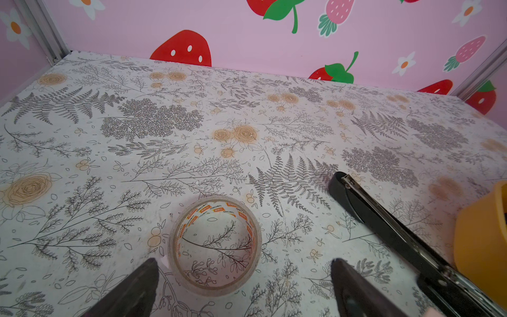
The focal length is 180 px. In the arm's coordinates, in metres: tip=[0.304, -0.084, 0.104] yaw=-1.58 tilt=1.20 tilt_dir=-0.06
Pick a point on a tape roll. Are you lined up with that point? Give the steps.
Tape roll: pixel (219, 209)
Spot straight below the gripper: (233, 294)
Error right in the picture ≈ -0.019 m
Error up in the picture ≈ 0.082 m
Picture right, in the arm's axes = (cos(yaw), sin(yaw)) = (cos(-1.58), sin(-1.58)) = (-0.009, -1.000)
Picture up, in the arm's axes = (-sin(yaw), cos(yaw)) = (1.000, -0.009)
Move = error right × picture right + error up × picture up = -0.019 × (-0.009, -1.000) + 0.082 × (1.000, -0.009) = (0.082, 0.018) m
Target = tip + move = (0.304, -0.084) + (0.082, 0.018) = (0.386, -0.066) m
Distance to move = √(0.082² + 0.018²) = 0.084 m
Lined up (within 0.02 m)? 0.084 ≥ 0.02, so no
